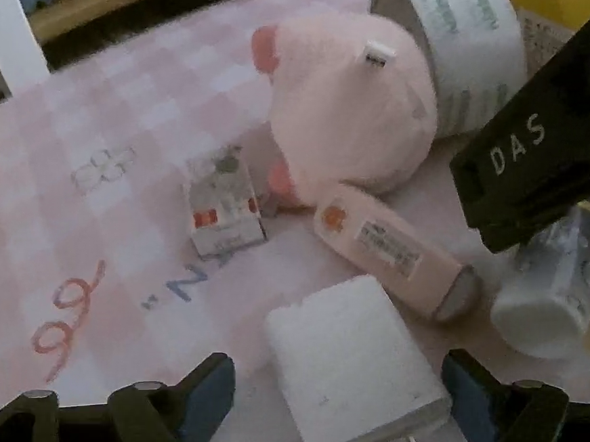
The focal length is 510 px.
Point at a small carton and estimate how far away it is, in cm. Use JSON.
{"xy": [221, 202], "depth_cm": 21.5}
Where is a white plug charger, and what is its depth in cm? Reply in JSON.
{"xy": [355, 374], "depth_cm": 14.3}
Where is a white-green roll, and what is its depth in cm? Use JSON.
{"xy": [465, 50], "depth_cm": 19.5}
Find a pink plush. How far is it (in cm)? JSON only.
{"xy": [349, 105], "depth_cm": 18.1}
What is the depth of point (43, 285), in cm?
21.4
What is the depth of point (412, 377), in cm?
14.1
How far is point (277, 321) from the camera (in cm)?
15.9
